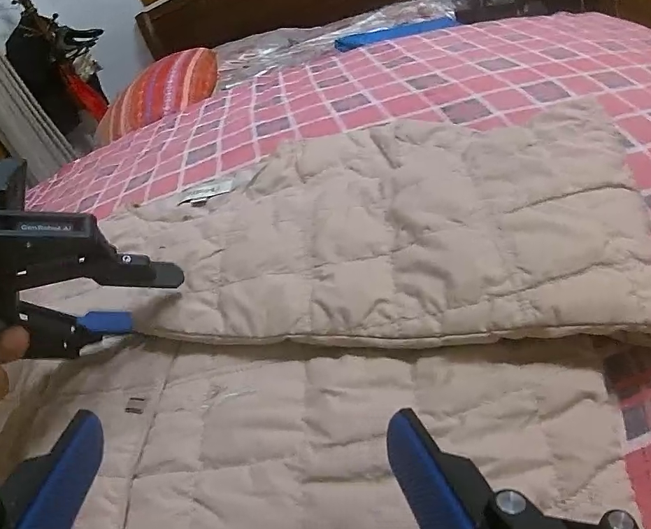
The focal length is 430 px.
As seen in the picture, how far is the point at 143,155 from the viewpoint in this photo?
1.948 feet

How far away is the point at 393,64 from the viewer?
53.4 centimetres

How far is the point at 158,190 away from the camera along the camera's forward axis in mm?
464

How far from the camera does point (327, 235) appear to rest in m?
0.26

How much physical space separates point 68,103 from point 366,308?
248.4 cm

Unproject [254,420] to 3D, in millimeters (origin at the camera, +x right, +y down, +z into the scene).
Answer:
(-33, 76, 198)

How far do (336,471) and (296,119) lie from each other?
0.41 metres

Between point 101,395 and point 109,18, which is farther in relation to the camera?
point 109,18

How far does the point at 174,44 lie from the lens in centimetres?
237.4

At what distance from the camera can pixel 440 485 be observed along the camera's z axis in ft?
0.28

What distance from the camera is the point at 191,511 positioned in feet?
0.55

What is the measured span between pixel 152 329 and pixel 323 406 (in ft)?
0.42

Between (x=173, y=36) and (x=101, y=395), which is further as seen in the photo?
(x=173, y=36)

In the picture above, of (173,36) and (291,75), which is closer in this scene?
(291,75)

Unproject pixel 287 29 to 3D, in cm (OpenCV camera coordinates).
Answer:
(-16.3, -137.0, 223.0)

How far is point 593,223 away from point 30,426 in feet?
1.25

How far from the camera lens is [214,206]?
1.170ft

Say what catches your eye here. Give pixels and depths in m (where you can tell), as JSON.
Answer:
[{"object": "beige quilted coat", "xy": [378, 464]}, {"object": "coat stand", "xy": [33, 29], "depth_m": 1.712}, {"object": "striped orange pillow", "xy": [168, 84], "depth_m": 1.414}]
